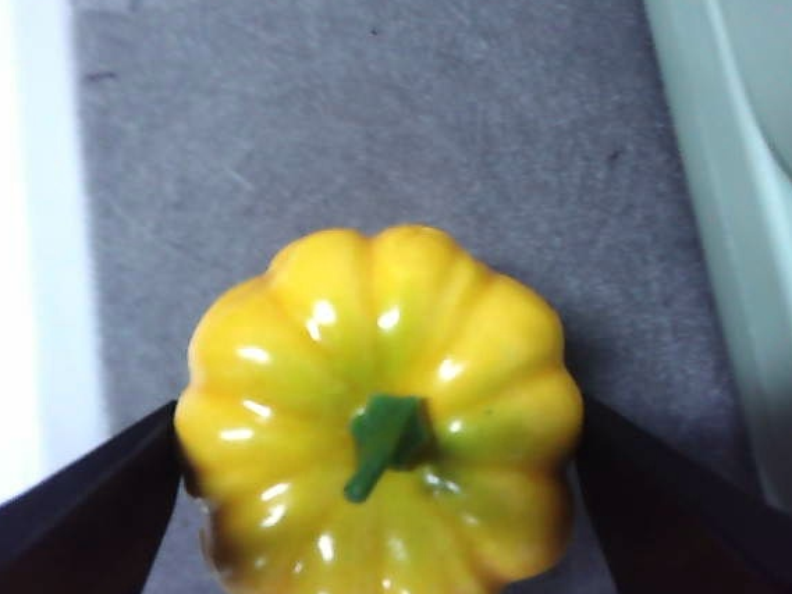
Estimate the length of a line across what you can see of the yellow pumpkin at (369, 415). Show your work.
Physical span ≈ 6.6 cm
Endpoints: (177, 415), (579, 415)
Span in the image = 579 - 177 = 402 px
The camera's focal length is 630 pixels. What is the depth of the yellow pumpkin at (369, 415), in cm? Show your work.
Distance = focal length × physical span / span in the image = 630 × 6.6 / 402 = 10.3 cm
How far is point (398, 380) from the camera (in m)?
0.10
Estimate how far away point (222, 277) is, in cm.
16.6
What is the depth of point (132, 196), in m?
0.17
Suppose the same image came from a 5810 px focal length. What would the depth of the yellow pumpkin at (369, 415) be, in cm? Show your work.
Distance = focal length × physical span / span in the image = 5810 × 6.6 / 402 = 95.4 cm
